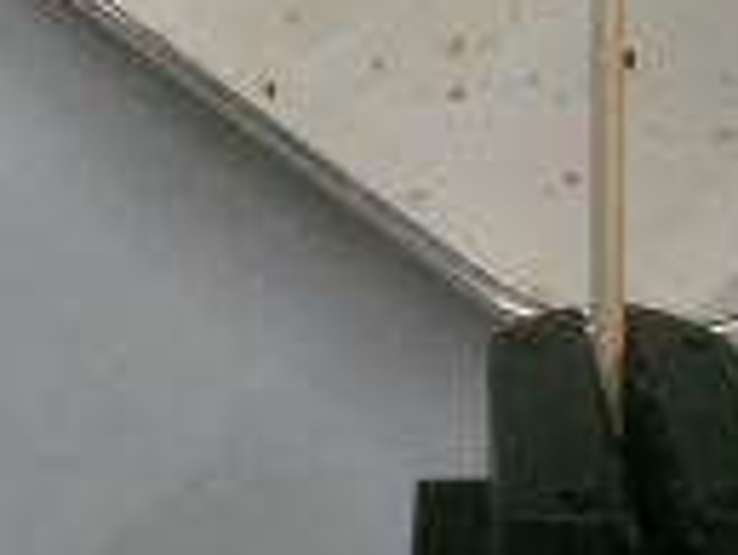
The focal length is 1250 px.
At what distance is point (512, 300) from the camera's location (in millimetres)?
137

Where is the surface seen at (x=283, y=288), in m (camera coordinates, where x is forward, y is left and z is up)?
(0.162, 0.011, -0.002)

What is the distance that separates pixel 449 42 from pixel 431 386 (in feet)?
0.181

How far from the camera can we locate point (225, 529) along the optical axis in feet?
0.472

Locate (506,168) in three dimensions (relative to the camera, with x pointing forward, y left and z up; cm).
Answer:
(16.8, -1.9, 1.5)

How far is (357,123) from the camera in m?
0.173

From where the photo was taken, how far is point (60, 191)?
17.3 centimetres

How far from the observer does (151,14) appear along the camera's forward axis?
7.34 inches

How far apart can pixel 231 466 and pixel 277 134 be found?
0.131 ft

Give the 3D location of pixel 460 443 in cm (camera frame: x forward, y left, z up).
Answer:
(14.9, -1.1, -2.0)

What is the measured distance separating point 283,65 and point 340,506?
0.067m

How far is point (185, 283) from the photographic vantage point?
0.163m

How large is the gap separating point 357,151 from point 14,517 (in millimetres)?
65

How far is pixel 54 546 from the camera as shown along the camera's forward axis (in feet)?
0.472

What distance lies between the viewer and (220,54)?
182 mm

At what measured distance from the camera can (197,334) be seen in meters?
0.159
